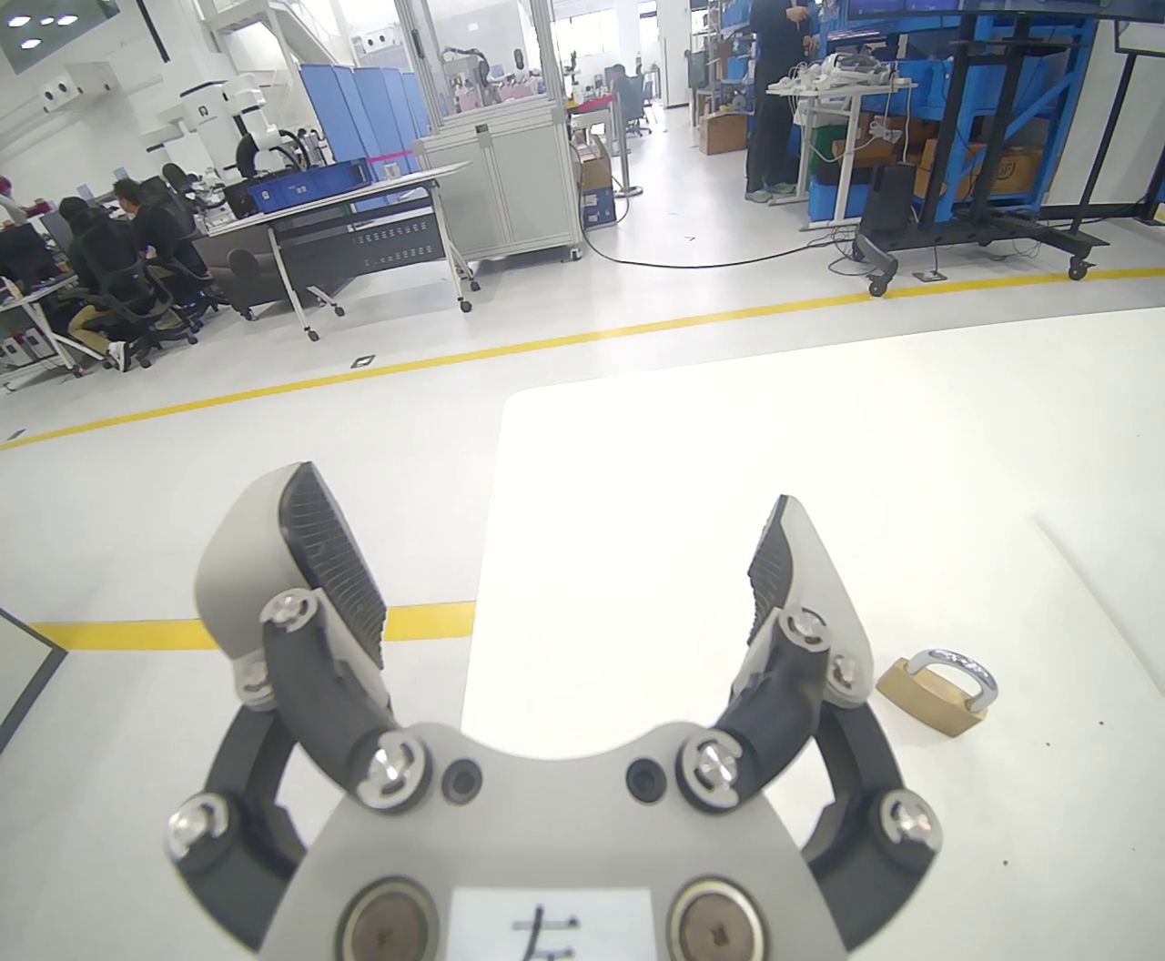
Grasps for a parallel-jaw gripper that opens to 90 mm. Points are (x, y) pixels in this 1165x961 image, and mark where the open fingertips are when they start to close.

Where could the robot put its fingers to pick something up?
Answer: [[929, 633], [957, 744]]

